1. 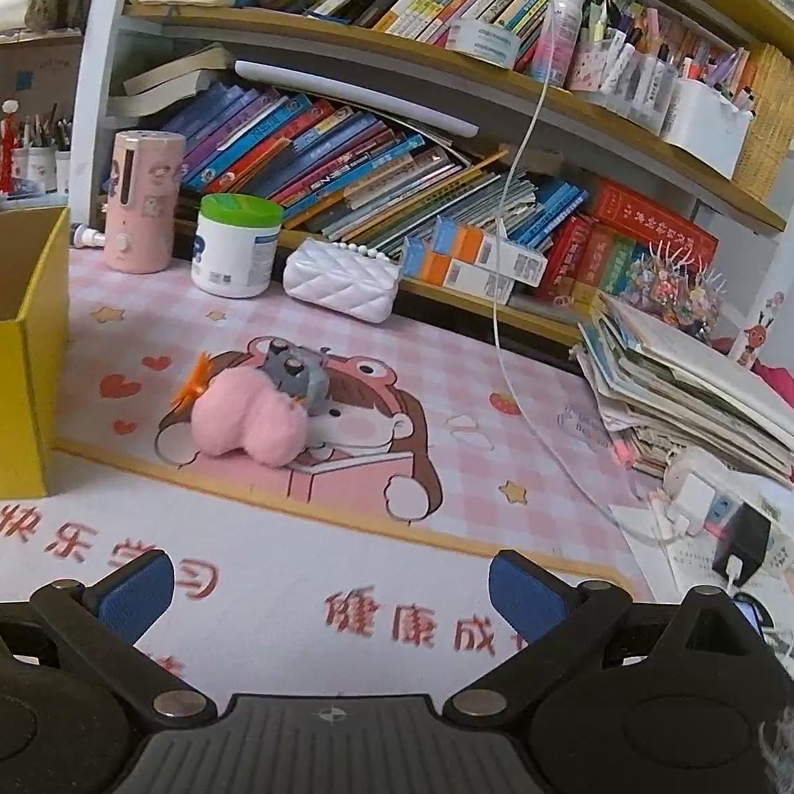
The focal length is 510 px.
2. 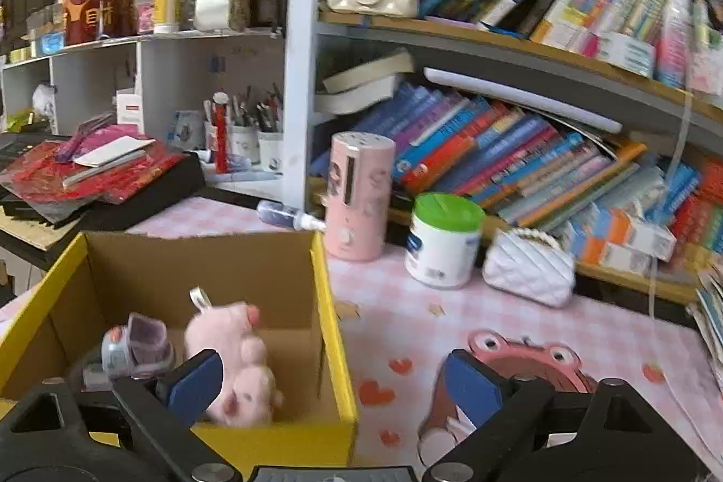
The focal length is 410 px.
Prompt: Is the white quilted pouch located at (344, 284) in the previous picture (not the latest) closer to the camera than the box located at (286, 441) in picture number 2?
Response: Nope

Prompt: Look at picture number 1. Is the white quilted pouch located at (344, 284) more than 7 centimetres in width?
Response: Yep

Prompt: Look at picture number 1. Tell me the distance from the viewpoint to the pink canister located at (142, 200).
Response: 49 centimetres

